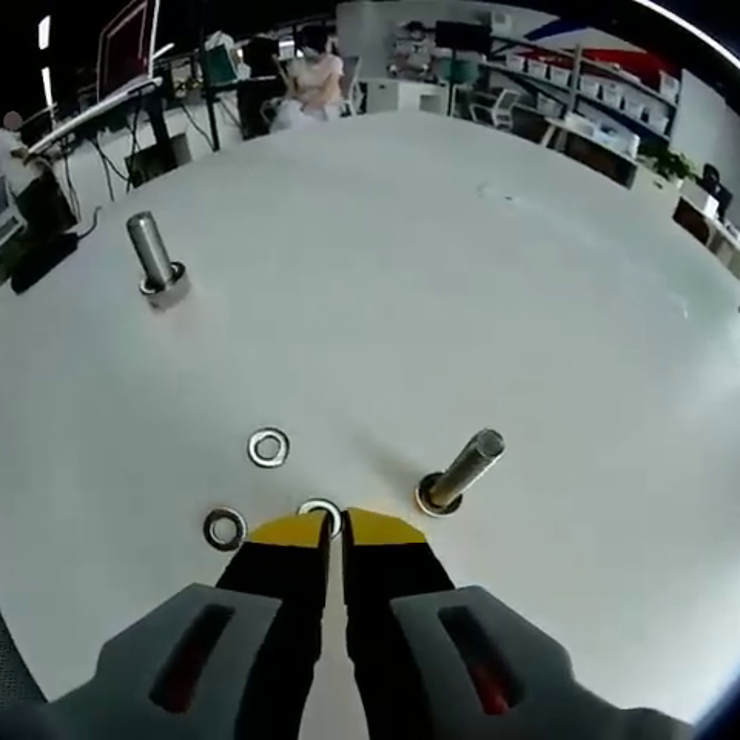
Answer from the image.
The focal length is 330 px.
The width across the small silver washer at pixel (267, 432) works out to 19 millimeters.
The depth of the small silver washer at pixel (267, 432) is 146 millimeters.
